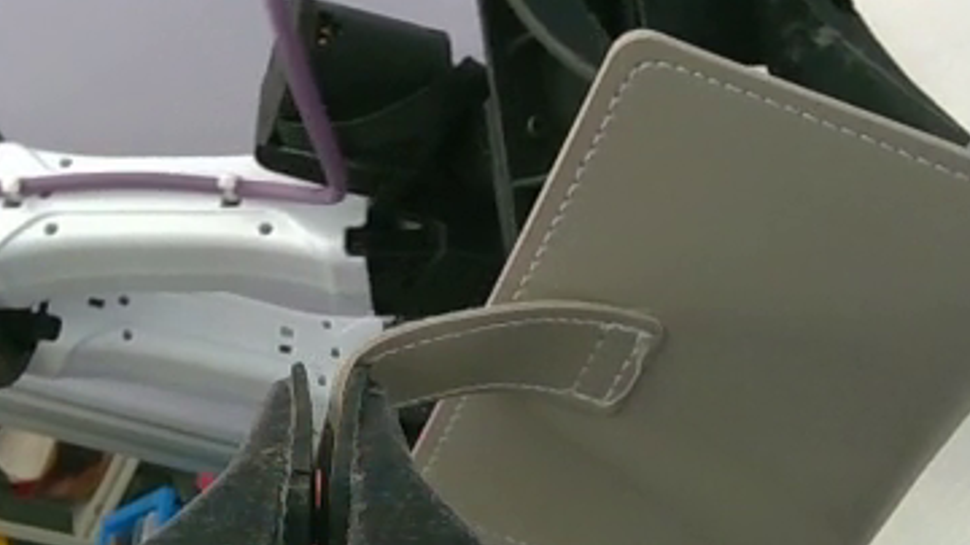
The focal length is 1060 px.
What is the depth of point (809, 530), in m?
0.18
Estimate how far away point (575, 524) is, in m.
0.18
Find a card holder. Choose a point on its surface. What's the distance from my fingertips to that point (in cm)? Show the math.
Where the fingertips would meet: pixel (338, 391), depth ~ 14.9 cm
Card holder: pixel (844, 273), depth ~ 16.6 cm
Ahead = object depth - fingertip depth = 16.6 - 14.9 = 1.7 cm
Right of the fingertips ~ 7.9 cm
Down from the fingertips ~ -1.6 cm
Straight-line distance = sqrt(ahead**2 + right**2 + down**2) = sqrt(1.7**2 + 7.9**2 + (-1.6)**2) = 8.2 cm
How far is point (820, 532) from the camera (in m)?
0.18
